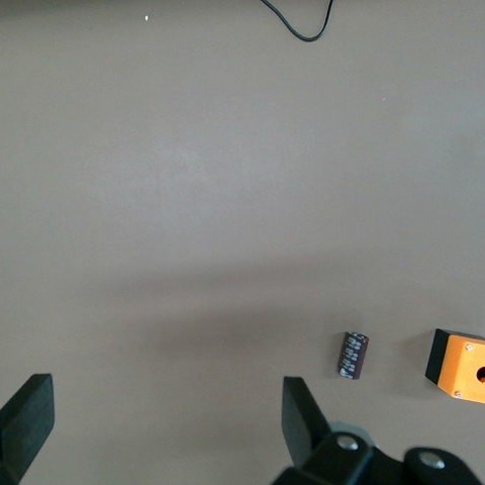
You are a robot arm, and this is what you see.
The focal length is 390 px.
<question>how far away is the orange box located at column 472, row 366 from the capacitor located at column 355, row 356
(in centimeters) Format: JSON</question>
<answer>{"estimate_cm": 15}</answer>
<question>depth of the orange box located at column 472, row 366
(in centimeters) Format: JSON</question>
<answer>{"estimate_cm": 52}</answer>
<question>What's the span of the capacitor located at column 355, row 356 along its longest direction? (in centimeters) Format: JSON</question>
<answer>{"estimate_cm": 7}</answer>
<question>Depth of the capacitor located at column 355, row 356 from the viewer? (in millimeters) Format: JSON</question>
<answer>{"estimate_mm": 552}</answer>
